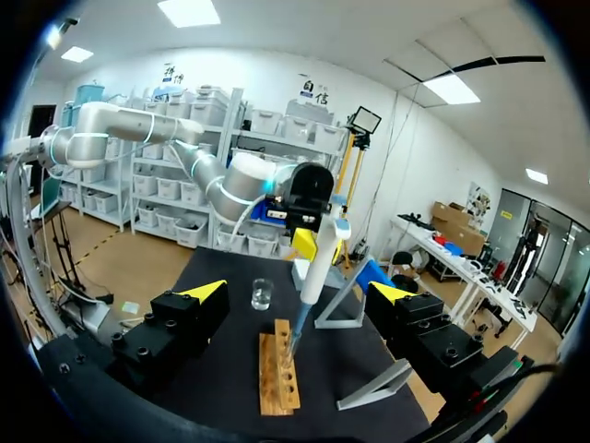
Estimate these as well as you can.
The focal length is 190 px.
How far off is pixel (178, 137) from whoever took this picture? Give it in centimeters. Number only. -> 54.6
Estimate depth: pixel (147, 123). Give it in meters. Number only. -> 0.399
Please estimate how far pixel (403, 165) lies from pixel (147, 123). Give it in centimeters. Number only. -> 300.9
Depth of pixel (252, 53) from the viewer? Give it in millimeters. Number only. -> 1827
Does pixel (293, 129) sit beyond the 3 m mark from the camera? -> No.
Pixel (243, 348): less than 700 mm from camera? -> Yes.
